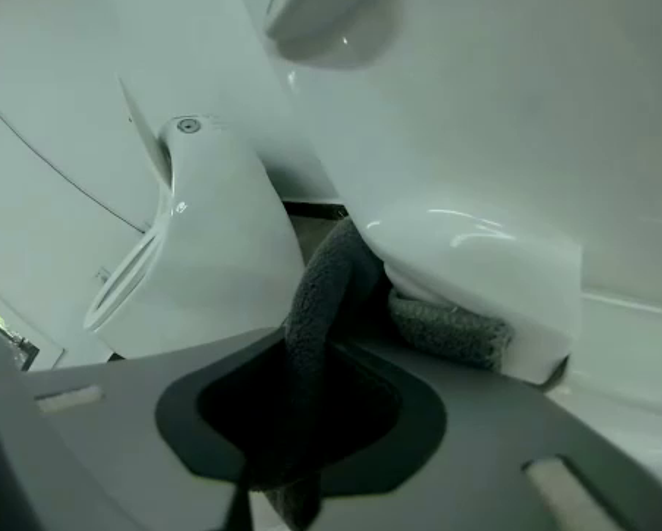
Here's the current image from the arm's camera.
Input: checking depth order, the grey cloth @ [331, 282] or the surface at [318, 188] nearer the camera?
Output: The grey cloth @ [331, 282]
